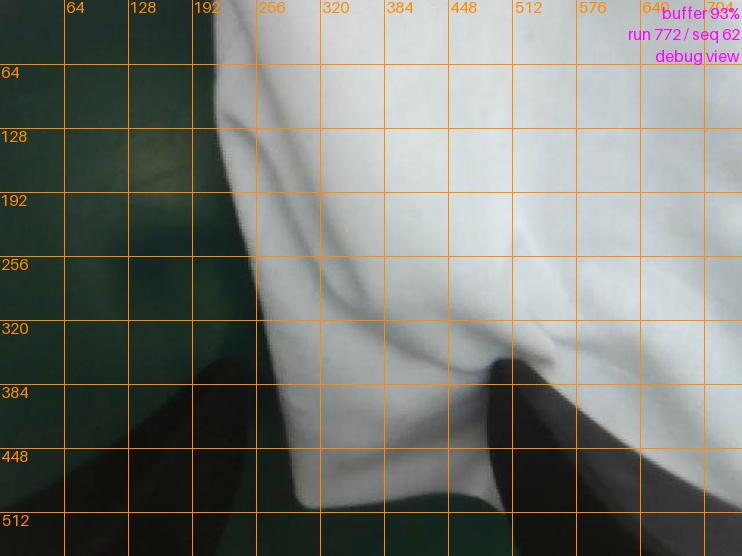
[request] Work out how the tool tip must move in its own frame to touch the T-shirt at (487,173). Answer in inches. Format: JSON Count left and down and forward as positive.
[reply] {"left_in": -0.8, "down_in": -1.9, "forward_in": 0.2}
